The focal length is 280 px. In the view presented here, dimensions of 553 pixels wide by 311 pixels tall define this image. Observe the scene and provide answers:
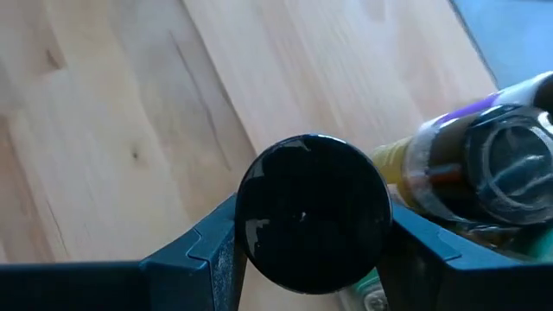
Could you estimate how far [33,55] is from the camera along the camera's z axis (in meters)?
0.229

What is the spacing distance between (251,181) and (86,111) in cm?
21.6

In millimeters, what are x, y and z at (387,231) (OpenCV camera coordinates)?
(29, 20, 78)

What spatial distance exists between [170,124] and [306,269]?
194 millimetres

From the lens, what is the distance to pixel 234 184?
23.2cm

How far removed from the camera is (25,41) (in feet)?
0.753

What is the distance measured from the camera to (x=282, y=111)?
200mm

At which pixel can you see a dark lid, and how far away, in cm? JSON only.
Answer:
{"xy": [311, 212], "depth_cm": 7.8}

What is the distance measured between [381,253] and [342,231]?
0.013 metres

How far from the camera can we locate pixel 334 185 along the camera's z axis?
78 millimetres

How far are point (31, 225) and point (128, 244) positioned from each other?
73mm

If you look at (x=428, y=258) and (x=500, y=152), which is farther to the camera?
(x=500, y=152)

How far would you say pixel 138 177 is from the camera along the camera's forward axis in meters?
0.224

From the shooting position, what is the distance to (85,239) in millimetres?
214

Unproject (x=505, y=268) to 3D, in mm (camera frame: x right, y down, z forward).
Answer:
(36, 18, 45)

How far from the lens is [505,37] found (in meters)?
0.281

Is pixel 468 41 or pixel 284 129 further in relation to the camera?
pixel 468 41

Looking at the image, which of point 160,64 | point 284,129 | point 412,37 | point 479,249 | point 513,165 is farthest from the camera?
point 160,64
